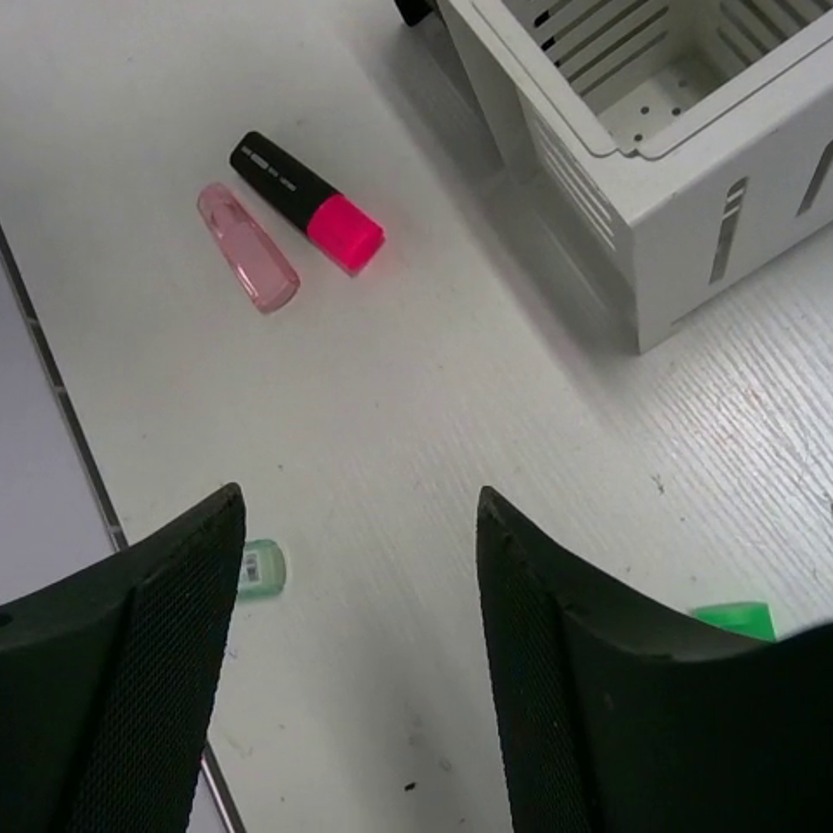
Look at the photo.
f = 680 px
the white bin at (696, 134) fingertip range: 12 centimeters.
